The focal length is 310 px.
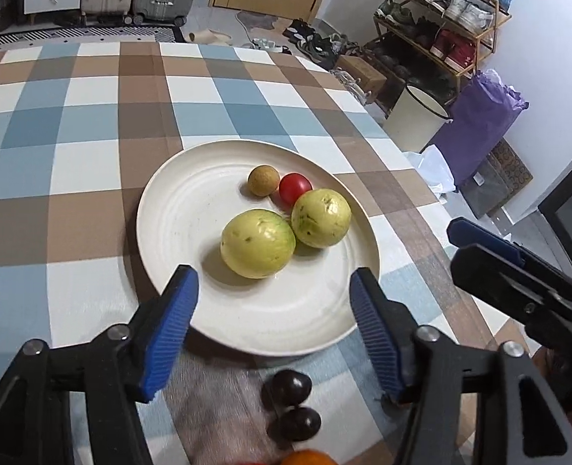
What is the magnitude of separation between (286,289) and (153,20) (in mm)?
1852

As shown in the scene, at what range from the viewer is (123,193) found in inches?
9.84

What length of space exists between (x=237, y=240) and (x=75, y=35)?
5.677 ft

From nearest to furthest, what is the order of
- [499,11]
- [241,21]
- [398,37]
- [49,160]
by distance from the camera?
[49,160] → [499,11] → [398,37] → [241,21]

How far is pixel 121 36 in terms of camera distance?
48.39 inches

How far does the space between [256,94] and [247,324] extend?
0.335 metres

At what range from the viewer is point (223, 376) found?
0.656 feet

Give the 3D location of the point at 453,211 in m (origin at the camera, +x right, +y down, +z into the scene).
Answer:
(0.825, -0.083, 1.372)

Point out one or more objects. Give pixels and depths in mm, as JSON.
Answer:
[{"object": "small brown longan", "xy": [263, 180], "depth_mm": 287}, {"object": "checked worktop", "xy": [30, 137], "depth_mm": 234}, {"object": "cream plate", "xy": [182, 228], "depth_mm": 249}, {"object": "red tomato", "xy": [295, 188], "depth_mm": 293}]

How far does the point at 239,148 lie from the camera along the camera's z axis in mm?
304

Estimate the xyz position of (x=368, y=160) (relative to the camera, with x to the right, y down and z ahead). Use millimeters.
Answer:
(119, -100, 425)

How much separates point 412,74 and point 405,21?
349 millimetres

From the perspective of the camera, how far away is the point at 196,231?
25.5cm

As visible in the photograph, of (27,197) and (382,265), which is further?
(382,265)

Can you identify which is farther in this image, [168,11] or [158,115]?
[168,11]

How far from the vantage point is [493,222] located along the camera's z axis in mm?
1467

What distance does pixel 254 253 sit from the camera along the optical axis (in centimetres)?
21.4

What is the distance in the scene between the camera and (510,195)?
4.331 ft
